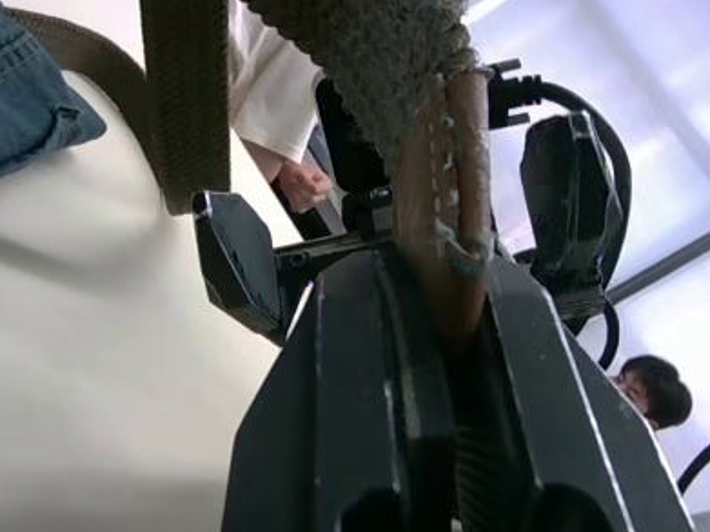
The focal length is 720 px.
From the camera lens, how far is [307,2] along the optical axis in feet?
0.308

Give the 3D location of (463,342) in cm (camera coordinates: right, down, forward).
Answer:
(1.0, 0.7, 7.0)

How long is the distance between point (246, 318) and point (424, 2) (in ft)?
0.484

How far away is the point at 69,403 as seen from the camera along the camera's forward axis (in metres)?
0.265

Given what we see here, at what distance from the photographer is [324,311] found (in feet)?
0.222

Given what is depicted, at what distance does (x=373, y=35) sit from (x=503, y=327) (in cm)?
4.2

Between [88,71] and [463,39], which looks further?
[88,71]

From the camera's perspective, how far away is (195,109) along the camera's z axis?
16.4 cm

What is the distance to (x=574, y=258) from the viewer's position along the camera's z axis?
20.5 centimetres

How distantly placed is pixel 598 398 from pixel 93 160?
1.242 feet

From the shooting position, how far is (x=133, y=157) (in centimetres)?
44.3

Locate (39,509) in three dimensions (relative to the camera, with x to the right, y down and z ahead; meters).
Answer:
(-0.101, 0.078, 0.223)

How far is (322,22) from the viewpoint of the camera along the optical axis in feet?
0.306

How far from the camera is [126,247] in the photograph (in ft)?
1.212

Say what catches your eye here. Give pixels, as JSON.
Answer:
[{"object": "person", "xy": [266, 93]}]

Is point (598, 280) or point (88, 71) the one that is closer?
point (598, 280)

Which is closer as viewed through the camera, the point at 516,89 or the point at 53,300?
the point at 516,89
